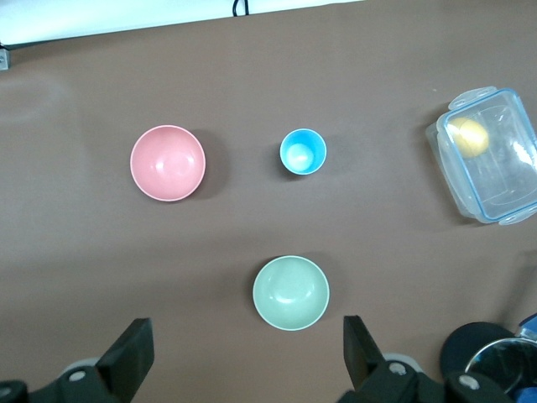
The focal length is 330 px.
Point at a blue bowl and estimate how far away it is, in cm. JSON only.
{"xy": [303, 149], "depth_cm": 60.9}
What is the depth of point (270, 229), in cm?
62.9
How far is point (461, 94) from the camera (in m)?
0.57
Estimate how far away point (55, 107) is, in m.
0.64
